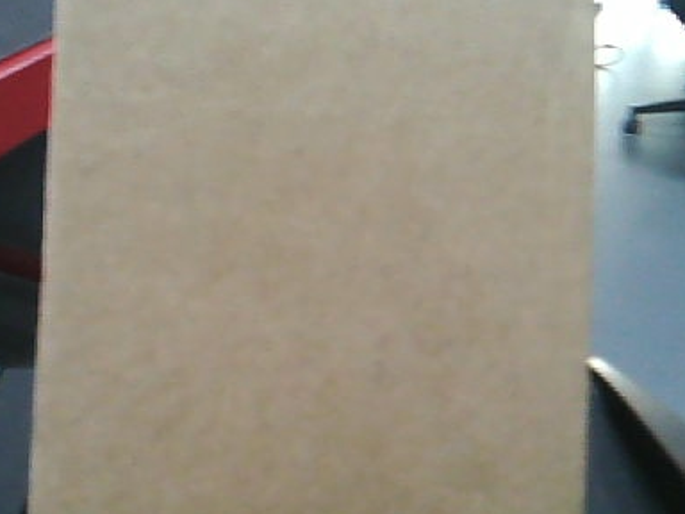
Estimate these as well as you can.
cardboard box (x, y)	(x=316, y=193)
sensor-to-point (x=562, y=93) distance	8.0 centimeters.
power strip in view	NO.
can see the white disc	NO.
